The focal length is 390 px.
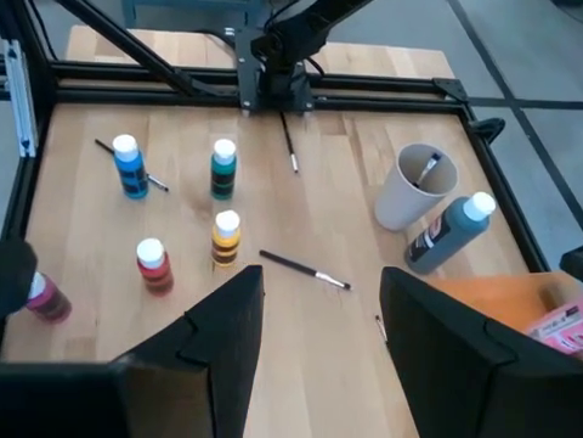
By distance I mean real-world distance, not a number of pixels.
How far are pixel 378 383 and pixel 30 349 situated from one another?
40.4 cm

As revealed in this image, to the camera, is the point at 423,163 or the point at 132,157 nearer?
the point at 132,157

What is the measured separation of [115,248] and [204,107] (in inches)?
11.13

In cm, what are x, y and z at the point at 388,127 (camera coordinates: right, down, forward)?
(17.6, -16.7, 71.6)

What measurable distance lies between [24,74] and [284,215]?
0.407m

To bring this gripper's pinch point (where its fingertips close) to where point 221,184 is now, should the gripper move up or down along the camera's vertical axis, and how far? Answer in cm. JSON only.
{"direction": "up", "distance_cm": 6.6}

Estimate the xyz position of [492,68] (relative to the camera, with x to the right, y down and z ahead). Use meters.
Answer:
(1.208, -0.901, 2.351)

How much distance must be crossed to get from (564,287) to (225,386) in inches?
24.57

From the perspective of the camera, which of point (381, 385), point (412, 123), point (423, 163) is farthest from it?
point (412, 123)

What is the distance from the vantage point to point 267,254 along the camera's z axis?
542 mm

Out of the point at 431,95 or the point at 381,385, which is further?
the point at 431,95

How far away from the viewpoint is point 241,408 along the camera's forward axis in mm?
81

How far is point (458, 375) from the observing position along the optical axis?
6.8 cm

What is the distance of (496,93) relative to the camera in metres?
2.237

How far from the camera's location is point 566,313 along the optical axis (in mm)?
464

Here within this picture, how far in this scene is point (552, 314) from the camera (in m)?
0.490

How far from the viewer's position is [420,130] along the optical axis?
72.5cm

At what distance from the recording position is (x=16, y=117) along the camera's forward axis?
538mm

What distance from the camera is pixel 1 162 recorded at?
1.426 metres

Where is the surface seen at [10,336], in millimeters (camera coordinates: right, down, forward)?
(-316, 132, 439)

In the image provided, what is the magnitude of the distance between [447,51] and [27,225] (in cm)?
246.5

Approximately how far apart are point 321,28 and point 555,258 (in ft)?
5.446

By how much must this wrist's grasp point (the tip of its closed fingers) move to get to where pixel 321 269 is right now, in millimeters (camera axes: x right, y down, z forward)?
(31, 52, 440)

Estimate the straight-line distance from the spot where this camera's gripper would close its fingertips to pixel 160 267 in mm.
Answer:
358

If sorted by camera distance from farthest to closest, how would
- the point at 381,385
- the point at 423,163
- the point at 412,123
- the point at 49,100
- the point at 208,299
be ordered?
the point at 412,123, the point at 49,100, the point at 423,163, the point at 381,385, the point at 208,299

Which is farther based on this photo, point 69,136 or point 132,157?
point 69,136

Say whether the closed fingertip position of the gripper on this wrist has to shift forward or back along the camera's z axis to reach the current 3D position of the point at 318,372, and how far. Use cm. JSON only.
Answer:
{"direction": "forward", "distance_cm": 37.0}
